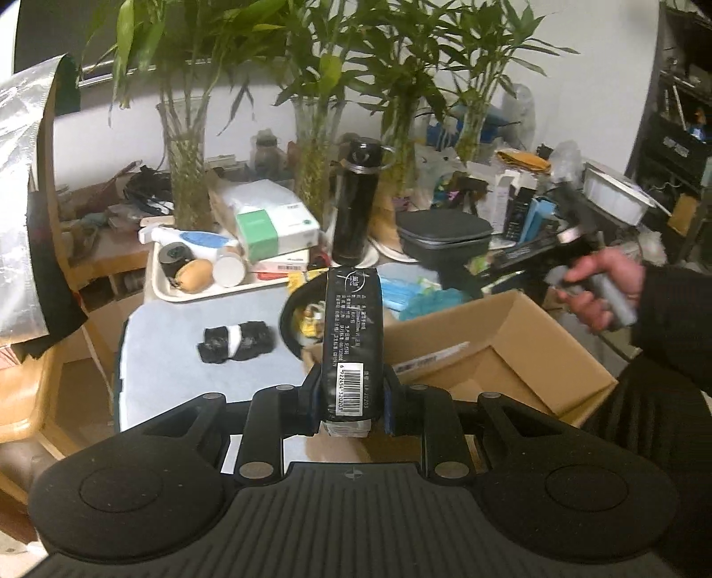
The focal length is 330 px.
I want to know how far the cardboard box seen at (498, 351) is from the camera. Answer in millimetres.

The cardboard box seen at (498, 351) sits 376 millimetres from the camera.

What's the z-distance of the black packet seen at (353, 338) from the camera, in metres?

From the lens, the black packet seen at (353, 338) is about 0.129 metres away.

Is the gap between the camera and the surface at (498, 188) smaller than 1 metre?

Yes

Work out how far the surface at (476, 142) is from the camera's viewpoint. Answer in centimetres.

The distance between the lens and the surface at (476, 142) is 80.2 centimetres.

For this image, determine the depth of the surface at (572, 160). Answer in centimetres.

From the viewpoint of this photo, the surface at (572, 160) is 83.1 centimetres away.

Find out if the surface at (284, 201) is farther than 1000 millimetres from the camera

No

